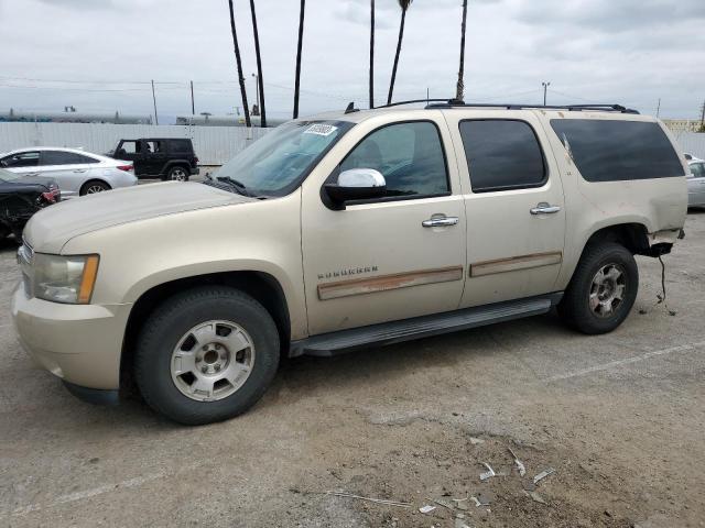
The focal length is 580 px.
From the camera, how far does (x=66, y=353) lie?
2.99m

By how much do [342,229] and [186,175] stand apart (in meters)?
18.4

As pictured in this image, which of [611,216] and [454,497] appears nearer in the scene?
[454,497]

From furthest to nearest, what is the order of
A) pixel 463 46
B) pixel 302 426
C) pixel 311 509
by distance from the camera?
pixel 463 46
pixel 302 426
pixel 311 509

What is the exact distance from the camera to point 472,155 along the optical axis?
4086 millimetres

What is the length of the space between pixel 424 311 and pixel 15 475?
2558mm

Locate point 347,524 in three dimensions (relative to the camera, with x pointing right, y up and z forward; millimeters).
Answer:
(-22, -1147, 2547)

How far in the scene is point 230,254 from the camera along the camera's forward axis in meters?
3.21

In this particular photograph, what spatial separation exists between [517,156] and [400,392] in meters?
1.95

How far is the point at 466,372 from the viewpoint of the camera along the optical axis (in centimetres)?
419

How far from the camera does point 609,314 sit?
502 centimetres

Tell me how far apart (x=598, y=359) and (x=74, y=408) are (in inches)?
148

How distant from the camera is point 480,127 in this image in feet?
13.8

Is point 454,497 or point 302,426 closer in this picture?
point 454,497

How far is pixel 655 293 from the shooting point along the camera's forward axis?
6484 millimetres

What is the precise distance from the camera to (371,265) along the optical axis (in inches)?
143

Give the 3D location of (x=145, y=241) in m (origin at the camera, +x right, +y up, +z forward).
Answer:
(-1.09, 0.12, 3.05)

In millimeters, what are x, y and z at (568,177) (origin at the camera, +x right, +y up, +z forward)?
(1682, 672, 4492)

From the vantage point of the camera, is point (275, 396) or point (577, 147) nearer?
point (275, 396)

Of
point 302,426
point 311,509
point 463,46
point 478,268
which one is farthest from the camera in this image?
point 463,46

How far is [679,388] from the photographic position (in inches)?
158

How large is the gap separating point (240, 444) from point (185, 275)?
3.22 feet

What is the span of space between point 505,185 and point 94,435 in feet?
10.3
